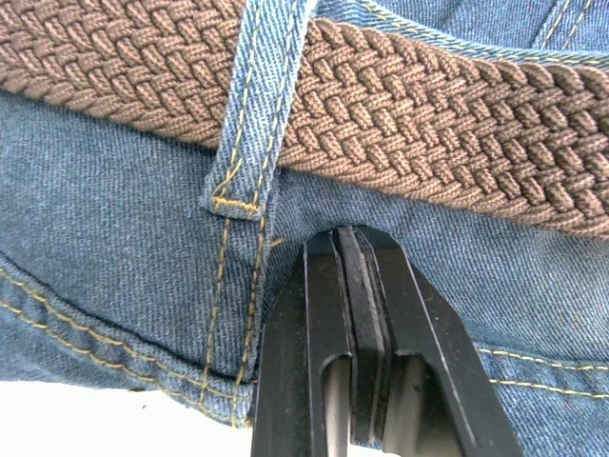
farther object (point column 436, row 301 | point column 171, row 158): point column 171, row 158
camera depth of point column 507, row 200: 3.2 inches
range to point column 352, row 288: 2.6 inches
